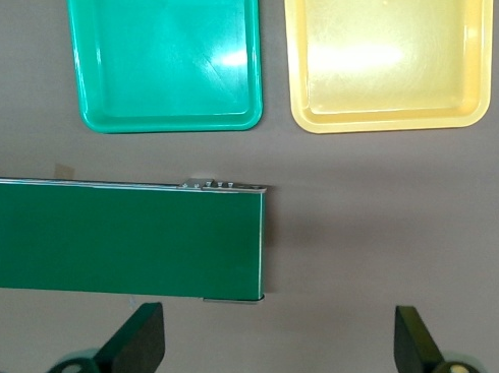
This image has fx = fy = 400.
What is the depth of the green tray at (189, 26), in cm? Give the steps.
Real size ≈ 25.0 cm
Edge pixels: (71, 30), (258, 25)
Size in the image = √((258 − 71)² + (30 − 25)²) = 187 px
Depth = focal length × real size ÷ size in the image = 400 × 25.0 ÷ 187 = 53.5 cm
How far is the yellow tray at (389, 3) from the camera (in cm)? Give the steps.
Real size ≈ 26.3 cm
Edge pixels: (287, 29), (491, 29)
Size in the image = 491 − 287 = 204 px
Depth = focal length × real size ÷ size in the image = 400 × 26.3 ÷ 204 = 51.6 cm
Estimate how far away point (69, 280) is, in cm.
53.4
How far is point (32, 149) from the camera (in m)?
0.576
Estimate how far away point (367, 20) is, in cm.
53.0
